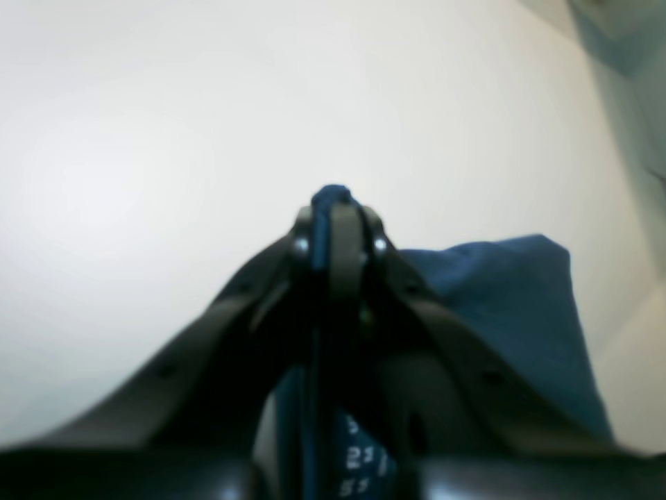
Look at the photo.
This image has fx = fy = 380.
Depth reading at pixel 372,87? Pixel 372,87 sits about 30.9 centimeters away.
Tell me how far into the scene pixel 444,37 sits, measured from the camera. 39.1 centimeters from the camera.
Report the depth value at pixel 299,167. Pixel 299,167 sits about 24.4 centimeters away.
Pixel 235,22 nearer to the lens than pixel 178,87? no
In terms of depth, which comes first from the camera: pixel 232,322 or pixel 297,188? It's pixel 232,322.
